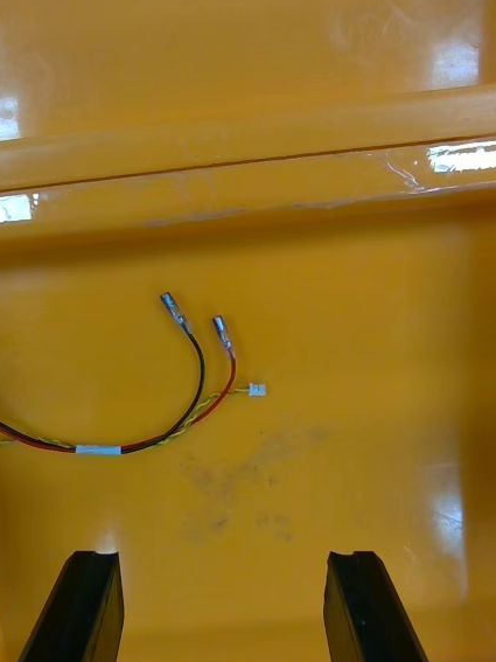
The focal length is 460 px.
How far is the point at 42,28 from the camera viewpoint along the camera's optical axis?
0.650ft

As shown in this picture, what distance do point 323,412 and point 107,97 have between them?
183mm

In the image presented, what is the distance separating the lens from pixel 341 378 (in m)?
0.238

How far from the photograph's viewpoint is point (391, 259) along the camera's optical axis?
227 mm

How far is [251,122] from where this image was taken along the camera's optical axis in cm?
15.0

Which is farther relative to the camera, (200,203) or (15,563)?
(15,563)

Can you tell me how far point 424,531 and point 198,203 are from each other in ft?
0.724

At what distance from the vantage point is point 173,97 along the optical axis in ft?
0.677

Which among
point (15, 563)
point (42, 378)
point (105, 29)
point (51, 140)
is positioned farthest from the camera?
point (15, 563)

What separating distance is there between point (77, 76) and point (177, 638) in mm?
305

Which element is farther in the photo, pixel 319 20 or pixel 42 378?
pixel 42 378

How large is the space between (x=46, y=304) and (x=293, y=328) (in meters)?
0.123

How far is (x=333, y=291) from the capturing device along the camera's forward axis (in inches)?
9.00

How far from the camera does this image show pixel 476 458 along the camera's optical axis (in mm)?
252

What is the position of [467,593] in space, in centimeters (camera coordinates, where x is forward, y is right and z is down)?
(27.0, 12.9, 15.4)

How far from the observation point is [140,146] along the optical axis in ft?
0.492

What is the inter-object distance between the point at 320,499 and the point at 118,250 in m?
0.169

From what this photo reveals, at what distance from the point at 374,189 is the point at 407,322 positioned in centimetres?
9.6

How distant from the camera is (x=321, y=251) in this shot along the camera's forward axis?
0.736 feet

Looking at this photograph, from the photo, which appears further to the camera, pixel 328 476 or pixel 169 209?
pixel 328 476

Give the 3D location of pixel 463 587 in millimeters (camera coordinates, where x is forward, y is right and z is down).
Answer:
(269, 126, 150)

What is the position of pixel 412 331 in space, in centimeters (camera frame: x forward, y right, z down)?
(23.5, 8.2, 0.0)

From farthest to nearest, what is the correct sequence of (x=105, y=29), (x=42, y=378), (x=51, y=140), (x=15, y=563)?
(x=15, y=563), (x=42, y=378), (x=105, y=29), (x=51, y=140)
